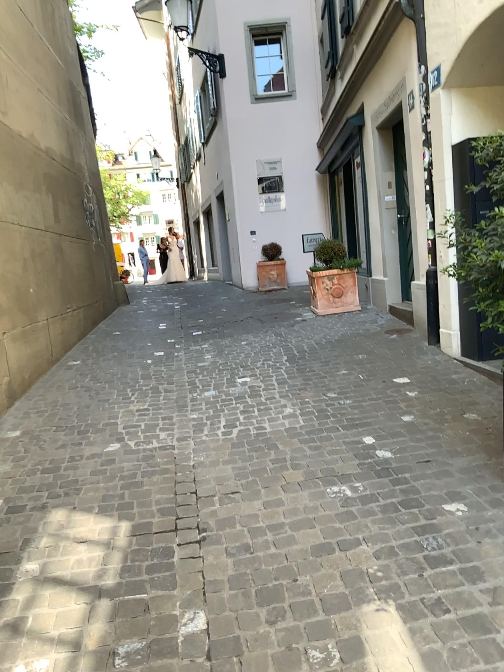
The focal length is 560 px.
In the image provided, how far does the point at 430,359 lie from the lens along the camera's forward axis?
4.61m

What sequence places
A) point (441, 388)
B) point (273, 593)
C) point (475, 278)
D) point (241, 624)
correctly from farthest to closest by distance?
point (441, 388) → point (475, 278) → point (273, 593) → point (241, 624)

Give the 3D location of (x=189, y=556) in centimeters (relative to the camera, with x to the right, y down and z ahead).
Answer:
(-26, 92, 231)

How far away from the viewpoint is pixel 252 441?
11.1 feet

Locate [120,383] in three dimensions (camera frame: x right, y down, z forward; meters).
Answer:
(-1.14, 0.42, 4.83)

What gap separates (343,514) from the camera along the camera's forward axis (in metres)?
2.48

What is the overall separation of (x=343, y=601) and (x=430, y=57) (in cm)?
412

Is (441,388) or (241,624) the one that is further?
(441,388)

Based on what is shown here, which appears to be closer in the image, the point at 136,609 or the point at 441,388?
the point at 136,609

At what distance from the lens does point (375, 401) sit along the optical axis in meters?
3.80

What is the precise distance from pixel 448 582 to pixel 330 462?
108 cm

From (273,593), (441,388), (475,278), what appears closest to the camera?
(273,593)

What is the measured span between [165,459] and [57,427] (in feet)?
3.35

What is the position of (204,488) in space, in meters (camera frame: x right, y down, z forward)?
(-0.25, 0.79, 2.86)

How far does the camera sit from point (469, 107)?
4.40m

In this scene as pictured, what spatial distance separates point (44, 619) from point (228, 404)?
221 cm

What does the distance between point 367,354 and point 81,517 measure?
10.00 ft

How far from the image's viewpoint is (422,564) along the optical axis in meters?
2.08

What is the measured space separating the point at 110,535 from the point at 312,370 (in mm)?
2539

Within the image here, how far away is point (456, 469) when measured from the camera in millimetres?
2742

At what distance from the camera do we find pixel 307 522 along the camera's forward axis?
2453 millimetres

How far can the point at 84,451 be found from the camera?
11.2 ft
